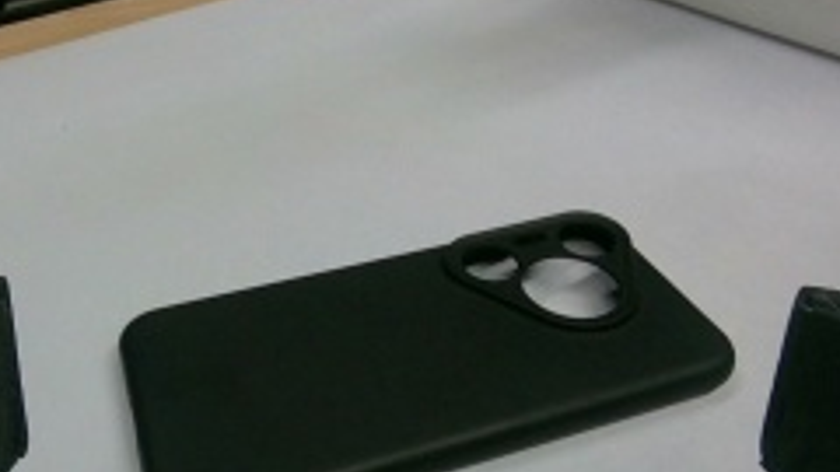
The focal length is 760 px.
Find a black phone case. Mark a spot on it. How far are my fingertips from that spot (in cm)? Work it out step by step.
Where the fingertips would meet: at (391, 328), depth ≈ 11.2 cm
Black phone case: at (344, 379), depth ≈ 20.0 cm
Forward = object depth − fingertip depth = 20.0 − 11.2 = 8.8 cm
Right of the fingertips ≈ -0.4 cm
Down from the fingertips ≈ 1.9 cm
Straight-line distance = √(forward² + right² + down²) = √(8.8² + (-0.4)² + 1.9²) = 9.0 cm
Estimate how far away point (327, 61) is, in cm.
37.5
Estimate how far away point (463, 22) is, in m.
0.41
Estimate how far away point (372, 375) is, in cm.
20.1
